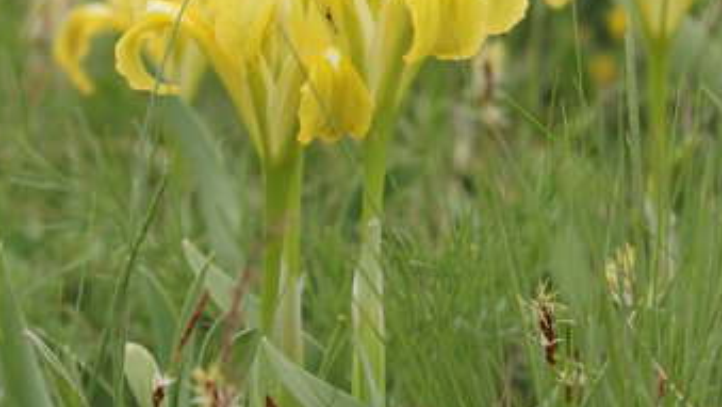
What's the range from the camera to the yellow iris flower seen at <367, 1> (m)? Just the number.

0.520

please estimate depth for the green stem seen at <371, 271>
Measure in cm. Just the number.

54.3

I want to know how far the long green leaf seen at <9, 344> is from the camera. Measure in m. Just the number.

0.560

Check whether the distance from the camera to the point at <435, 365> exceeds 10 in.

yep

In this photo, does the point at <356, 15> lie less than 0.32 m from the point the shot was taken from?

nope

